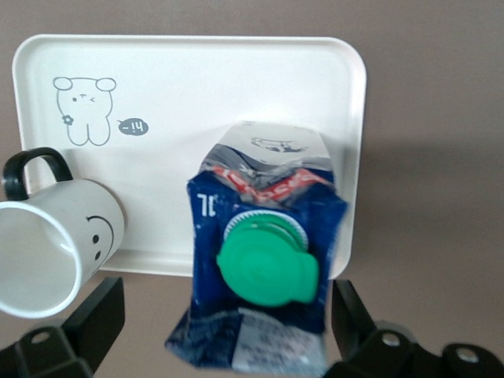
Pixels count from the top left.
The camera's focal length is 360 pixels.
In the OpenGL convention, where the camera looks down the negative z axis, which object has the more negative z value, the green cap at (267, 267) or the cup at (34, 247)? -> The cup
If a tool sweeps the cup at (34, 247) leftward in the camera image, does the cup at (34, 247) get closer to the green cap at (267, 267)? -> No
